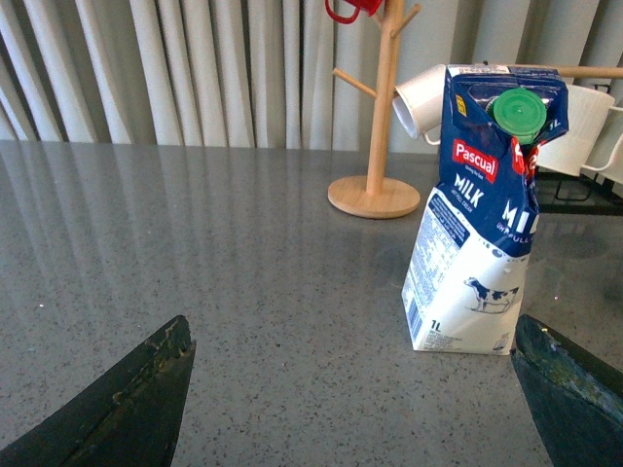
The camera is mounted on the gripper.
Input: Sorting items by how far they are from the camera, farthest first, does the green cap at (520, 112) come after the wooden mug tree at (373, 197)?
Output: Yes
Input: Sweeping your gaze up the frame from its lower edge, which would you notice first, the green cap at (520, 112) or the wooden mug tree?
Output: The wooden mug tree
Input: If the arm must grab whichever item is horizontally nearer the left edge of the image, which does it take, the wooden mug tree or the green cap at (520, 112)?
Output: The wooden mug tree
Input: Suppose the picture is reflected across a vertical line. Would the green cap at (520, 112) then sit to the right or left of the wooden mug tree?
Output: Left
